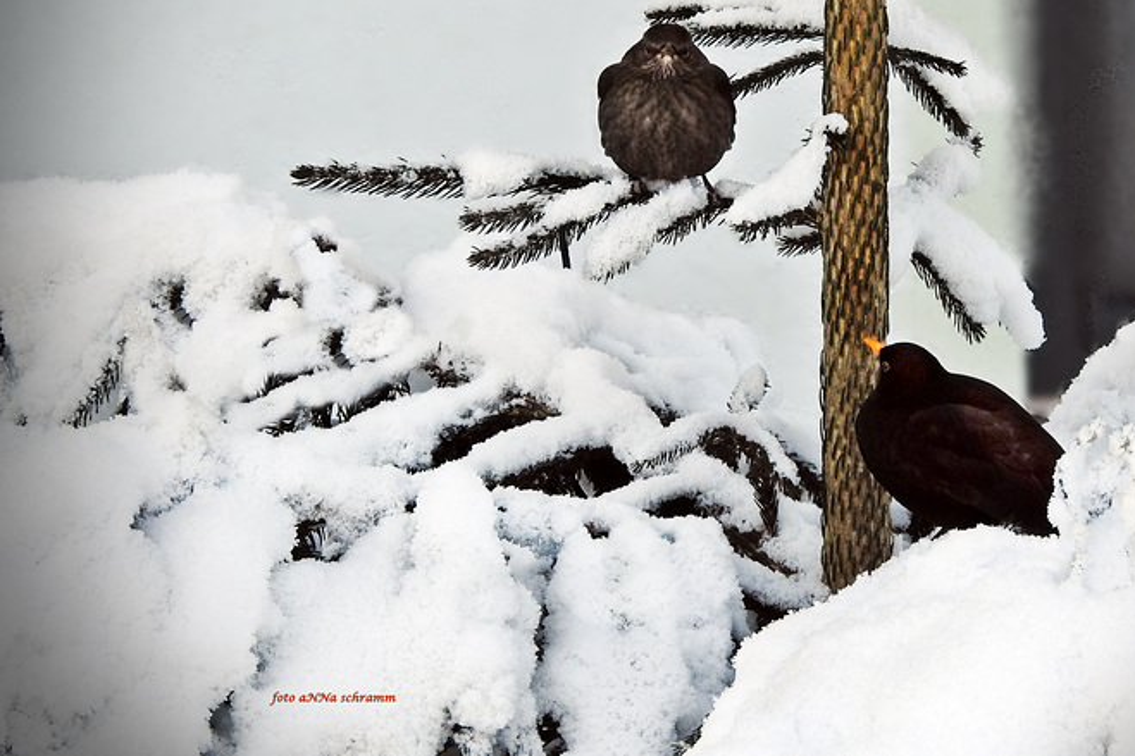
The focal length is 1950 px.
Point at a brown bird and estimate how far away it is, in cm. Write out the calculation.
Location: (955, 446)
Opposite edges: (867, 345), (1051, 524)
Apparent span = sqrt((1051 - 867)^2 + (524 - 345)^2) = 257 px
Real span ≈ 18.5 cm
Depth = focal length * real span / apparent span = 1950 * 18.5 / 257 = 140.4 cm
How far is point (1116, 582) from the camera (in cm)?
102.0
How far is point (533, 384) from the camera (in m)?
1.687
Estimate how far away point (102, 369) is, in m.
1.578
